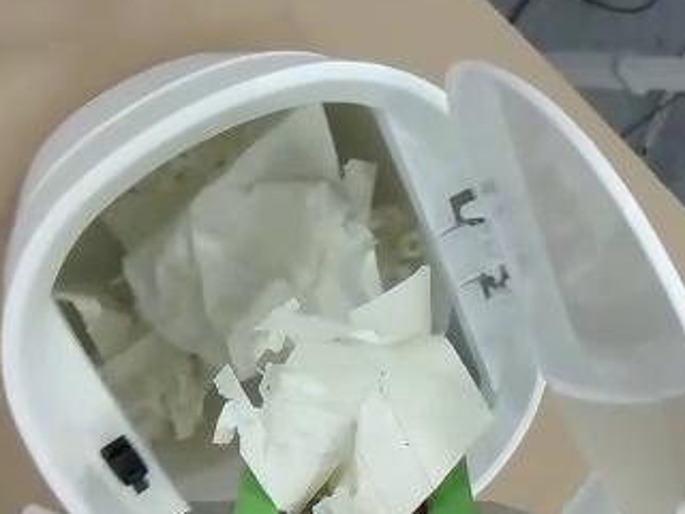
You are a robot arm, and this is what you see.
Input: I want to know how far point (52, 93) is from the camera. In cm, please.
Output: 26.6 cm.
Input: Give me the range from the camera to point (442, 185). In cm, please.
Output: 18.9 cm.
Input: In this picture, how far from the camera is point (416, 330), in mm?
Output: 136 mm.
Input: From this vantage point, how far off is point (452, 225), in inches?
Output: 7.7 in.
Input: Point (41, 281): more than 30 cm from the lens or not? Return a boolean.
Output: False
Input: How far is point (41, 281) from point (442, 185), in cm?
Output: 9.6 cm.
